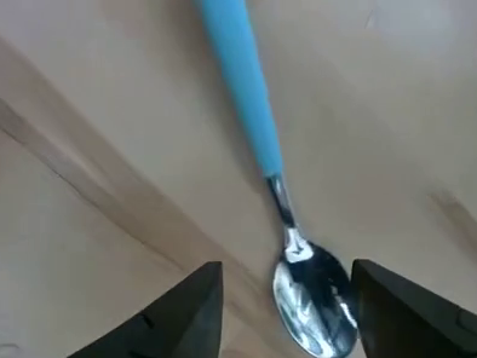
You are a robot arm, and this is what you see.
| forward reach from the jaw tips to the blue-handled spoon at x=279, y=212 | 2 inches |
